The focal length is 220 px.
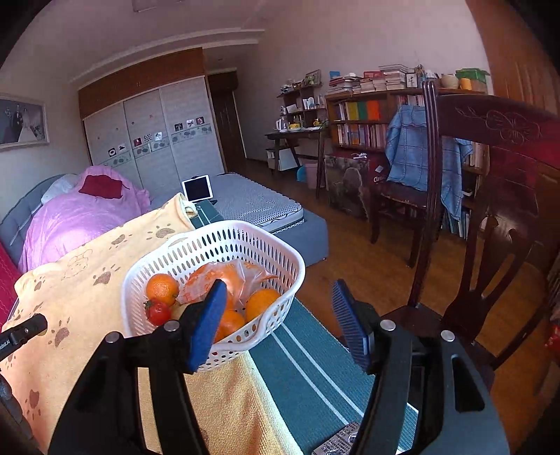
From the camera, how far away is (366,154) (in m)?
1.652

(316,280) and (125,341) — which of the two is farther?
(316,280)

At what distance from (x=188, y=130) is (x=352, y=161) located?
9.584ft

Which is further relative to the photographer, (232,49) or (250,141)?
(250,141)

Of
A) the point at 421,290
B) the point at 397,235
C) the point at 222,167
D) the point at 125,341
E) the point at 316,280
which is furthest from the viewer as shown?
the point at 222,167

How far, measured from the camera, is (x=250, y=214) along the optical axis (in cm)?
124.1

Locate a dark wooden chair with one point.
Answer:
(490,210)

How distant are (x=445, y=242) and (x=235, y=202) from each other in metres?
1.589

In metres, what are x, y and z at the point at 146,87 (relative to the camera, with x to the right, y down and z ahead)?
(-2.222, -2.410, 2.554)

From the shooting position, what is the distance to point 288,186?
9.733ft

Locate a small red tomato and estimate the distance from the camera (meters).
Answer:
[158, 312], 0.179 meters

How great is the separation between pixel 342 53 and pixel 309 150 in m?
1.526

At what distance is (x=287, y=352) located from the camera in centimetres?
18.2

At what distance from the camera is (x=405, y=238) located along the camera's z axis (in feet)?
4.692

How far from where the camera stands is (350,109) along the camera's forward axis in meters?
1.829

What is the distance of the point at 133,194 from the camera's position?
175.8 cm

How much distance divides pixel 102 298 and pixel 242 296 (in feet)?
0.869

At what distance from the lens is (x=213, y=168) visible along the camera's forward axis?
12.030 feet

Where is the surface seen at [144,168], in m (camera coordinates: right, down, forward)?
(-2.293, -1.063, 3.111)
